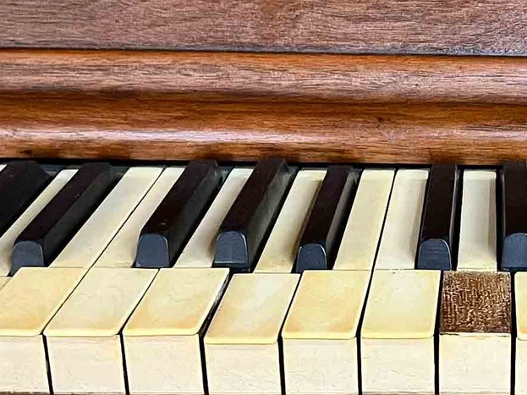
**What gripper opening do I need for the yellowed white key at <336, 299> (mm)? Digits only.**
22

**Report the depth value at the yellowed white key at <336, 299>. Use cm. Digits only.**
55.6

